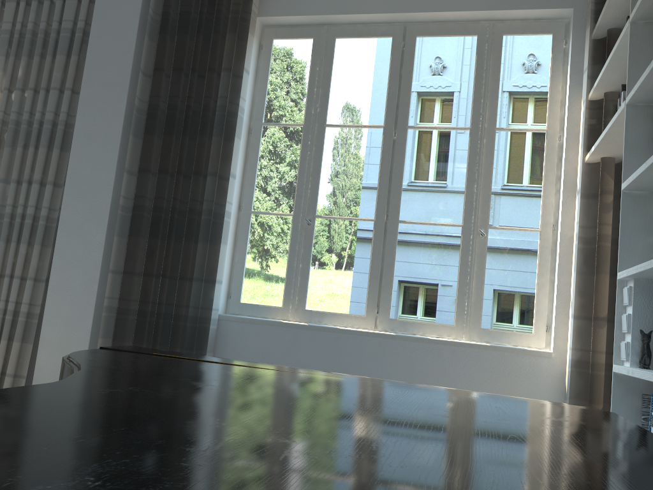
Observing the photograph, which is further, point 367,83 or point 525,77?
point 367,83

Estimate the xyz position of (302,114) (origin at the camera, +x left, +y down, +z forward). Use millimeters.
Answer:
(158, -910, 3740)

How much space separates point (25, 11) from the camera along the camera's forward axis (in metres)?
4.22

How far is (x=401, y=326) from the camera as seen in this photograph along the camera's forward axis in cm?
339

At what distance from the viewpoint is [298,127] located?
3.73 m

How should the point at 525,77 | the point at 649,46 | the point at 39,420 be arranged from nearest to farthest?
the point at 39,420 < the point at 649,46 < the point at 525,77

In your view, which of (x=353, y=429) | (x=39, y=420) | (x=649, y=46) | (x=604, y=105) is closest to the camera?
(x=39, y=420)

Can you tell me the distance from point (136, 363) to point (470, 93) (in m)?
2.86

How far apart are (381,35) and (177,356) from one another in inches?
112

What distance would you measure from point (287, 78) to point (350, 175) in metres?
0.82

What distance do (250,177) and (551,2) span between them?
212 cm

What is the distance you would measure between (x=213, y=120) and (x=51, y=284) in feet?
5.01

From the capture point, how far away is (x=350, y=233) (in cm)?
355

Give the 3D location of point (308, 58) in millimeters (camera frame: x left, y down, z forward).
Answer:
(122, -1297, 3786)

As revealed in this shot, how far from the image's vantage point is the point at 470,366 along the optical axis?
10.4 feet

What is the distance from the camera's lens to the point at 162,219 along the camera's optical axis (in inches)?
143

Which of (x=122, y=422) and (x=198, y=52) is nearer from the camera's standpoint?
(x=122, y=422)

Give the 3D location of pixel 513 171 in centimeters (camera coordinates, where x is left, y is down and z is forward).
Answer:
(-111, -48, 337)

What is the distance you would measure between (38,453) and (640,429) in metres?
0.99

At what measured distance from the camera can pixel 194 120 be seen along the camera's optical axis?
377 cm

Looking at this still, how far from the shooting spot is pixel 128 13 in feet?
12.8

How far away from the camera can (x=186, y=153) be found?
3724 mm

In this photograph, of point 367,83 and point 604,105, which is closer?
point 604,105
